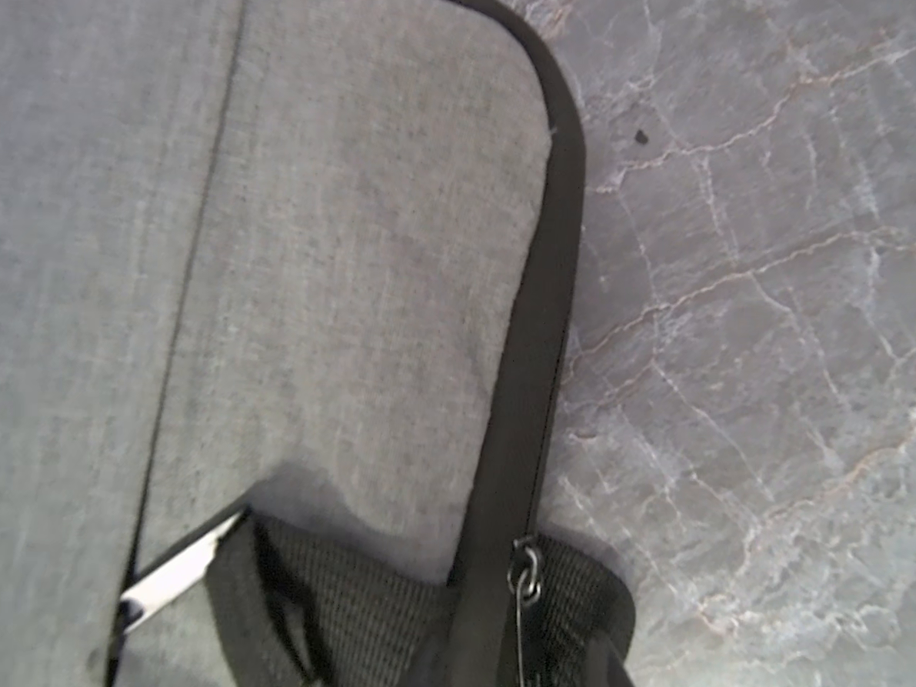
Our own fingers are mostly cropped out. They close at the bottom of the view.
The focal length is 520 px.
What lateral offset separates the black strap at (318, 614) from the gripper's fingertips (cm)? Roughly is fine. Left 4 cm.
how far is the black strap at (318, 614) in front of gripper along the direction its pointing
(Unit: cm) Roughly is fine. 2 cm.
